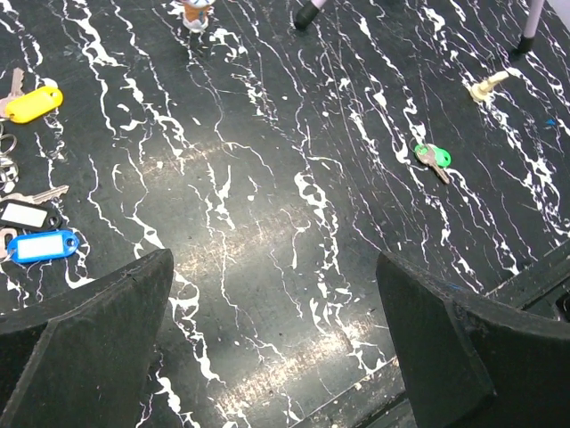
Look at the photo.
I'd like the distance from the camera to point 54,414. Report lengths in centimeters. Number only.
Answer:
7.3
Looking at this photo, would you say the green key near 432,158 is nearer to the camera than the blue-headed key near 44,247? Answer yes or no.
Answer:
No.
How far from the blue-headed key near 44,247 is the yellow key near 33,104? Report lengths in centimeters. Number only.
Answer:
13.2
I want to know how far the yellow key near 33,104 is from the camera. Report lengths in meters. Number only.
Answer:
0.307
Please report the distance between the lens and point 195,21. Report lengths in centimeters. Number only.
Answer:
36.9
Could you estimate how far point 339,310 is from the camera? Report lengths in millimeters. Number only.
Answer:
329
